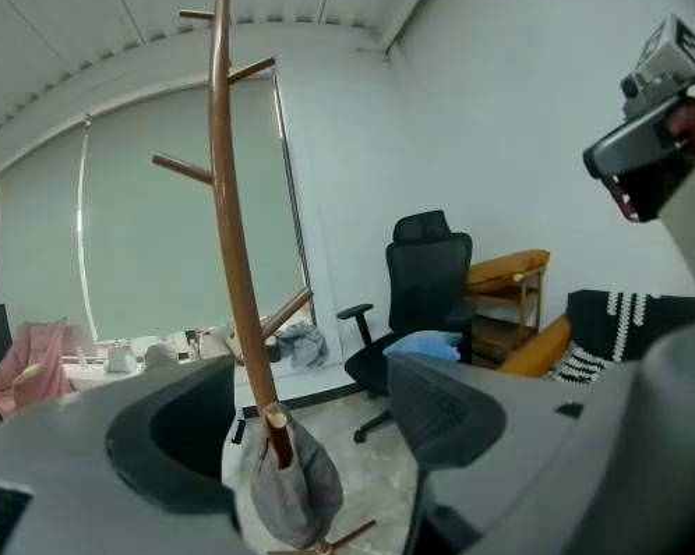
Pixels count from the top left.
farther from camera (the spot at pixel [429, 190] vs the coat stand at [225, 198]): spot at pixel [429, 190]
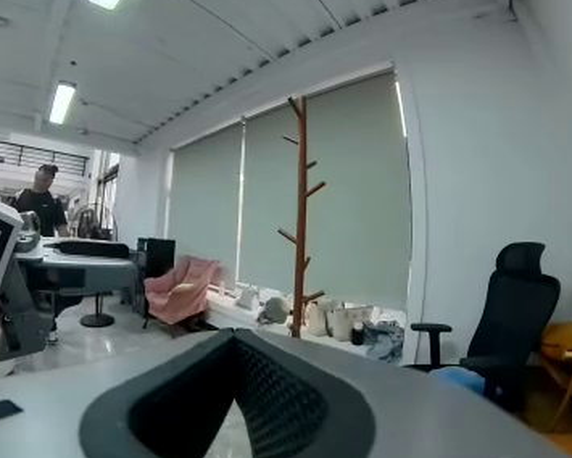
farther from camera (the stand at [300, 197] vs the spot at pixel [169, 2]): spot at pixel [169, 2]
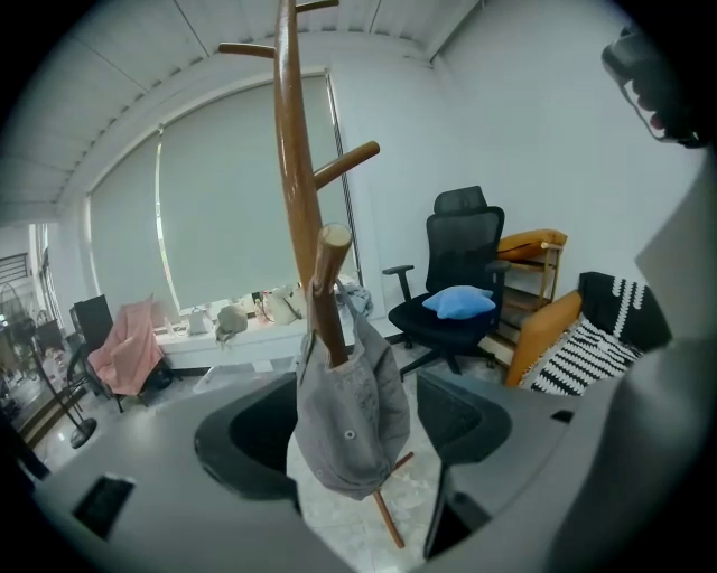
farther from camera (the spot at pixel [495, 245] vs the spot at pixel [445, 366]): spot at pixel [445, 366]
